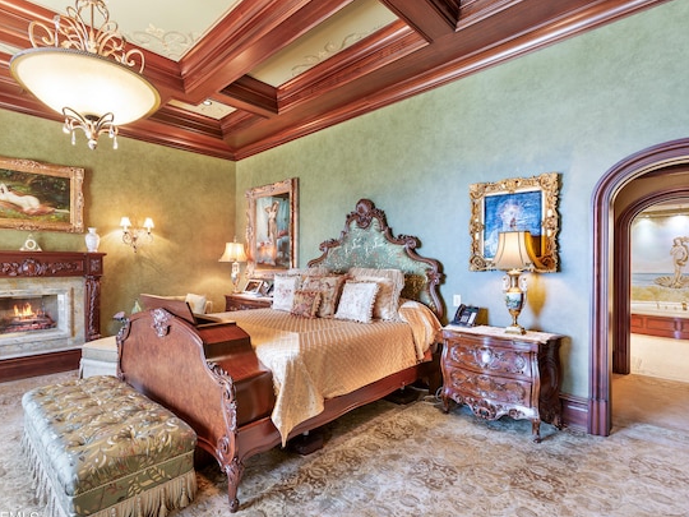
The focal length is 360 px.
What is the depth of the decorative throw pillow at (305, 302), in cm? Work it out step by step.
Edge pixels: (292, 304), (320, 304)
True span: about 29.2 cm
Apparent span = 320 - 292 = 28 px
Depth = focal length * true span / apparent span = 360 * 29.2 / 28 = 375.4 cm
